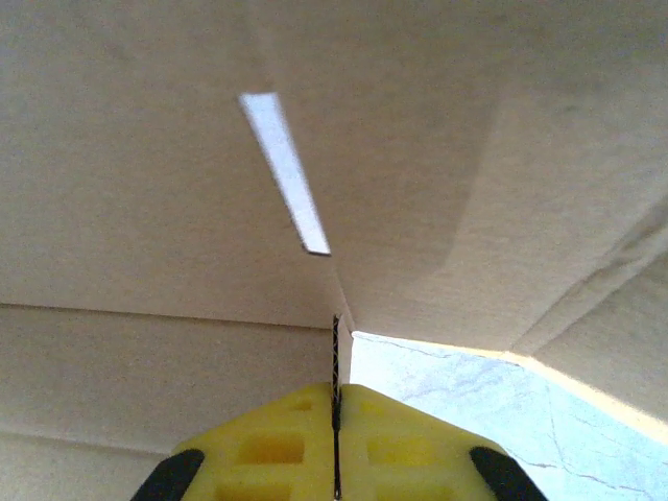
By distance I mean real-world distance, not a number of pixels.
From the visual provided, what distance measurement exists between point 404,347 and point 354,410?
15.9cm

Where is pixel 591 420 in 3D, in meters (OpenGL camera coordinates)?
(0.132, -0.085, -0.205)

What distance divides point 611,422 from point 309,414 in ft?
0.657

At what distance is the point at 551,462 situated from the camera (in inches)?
8.27

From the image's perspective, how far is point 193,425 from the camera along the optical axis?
11.9cm

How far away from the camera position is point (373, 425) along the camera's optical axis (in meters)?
0.072

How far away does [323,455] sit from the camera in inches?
2.47

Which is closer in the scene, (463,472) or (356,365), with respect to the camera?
(463,472)

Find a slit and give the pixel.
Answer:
[283,171]

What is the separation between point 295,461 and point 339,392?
0.67 inches

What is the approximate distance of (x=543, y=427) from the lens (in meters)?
0.211

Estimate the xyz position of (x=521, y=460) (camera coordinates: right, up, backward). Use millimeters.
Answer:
(101, -110, -214)

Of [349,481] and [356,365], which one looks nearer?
[349,481]

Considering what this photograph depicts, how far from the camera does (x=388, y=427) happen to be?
0.071 metres

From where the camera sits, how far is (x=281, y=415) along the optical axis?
0.247 feet

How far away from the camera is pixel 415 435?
7.0 centimetres

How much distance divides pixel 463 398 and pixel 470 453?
174 millimetres

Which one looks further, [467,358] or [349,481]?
[467,358]
